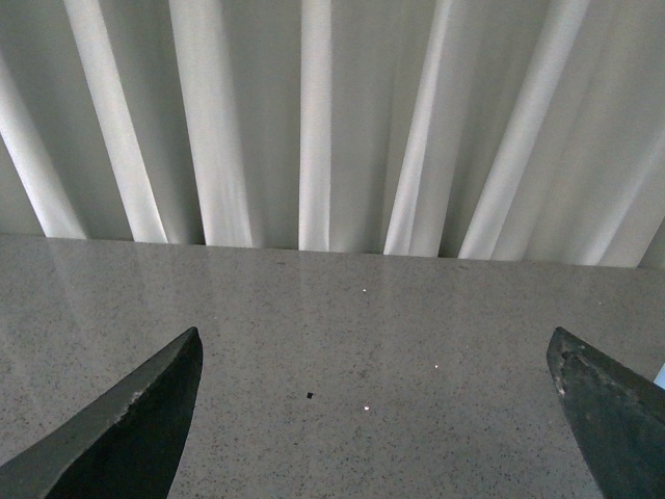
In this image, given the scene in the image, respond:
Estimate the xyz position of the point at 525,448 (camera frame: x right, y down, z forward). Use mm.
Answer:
(174, 173, 368)

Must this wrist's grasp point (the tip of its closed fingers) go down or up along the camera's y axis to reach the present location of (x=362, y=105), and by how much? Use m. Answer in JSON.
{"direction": "up", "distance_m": 0.215}

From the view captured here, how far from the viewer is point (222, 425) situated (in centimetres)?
38.3

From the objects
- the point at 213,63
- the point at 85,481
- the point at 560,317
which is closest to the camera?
the point at 85,481

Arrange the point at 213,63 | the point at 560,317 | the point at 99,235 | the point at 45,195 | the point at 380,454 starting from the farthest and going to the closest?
1. the point at 99,235
2. the point at 45,195
3. the point at 560,317
4. the point at 213,63
5. the point at 380,454

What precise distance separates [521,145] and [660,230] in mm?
277

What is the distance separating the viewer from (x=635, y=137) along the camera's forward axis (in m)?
0.532

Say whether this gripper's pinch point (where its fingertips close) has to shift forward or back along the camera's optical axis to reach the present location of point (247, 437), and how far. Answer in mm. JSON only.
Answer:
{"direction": "forward", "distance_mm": 271}

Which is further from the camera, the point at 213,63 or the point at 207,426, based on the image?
the point at 213,63

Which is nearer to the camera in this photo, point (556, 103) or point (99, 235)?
point (556, 103)

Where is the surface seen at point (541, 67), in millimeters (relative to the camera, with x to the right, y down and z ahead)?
(238, -213, 464)

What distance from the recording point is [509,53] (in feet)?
1.659

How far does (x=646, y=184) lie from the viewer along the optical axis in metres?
0.546

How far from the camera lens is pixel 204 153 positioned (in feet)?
1.852

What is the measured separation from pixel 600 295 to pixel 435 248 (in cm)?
23.2

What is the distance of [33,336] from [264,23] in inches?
18.12

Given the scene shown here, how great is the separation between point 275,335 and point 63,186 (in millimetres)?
419

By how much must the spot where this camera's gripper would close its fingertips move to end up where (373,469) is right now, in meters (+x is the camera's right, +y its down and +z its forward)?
(0.027, 0.160, 0.248)

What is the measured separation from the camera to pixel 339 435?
37.7 centimetres

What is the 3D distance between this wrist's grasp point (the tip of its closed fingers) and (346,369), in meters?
0.357

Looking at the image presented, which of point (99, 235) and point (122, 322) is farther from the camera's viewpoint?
point (99, 235)

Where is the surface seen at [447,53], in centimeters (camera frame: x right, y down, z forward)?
(13.0, -22.7, 46.3)

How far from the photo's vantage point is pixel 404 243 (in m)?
0.635

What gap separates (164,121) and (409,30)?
34.2 centimetres

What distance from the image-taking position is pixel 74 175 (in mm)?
631

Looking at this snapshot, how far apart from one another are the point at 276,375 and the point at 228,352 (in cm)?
6.6

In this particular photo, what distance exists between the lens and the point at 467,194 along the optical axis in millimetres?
609
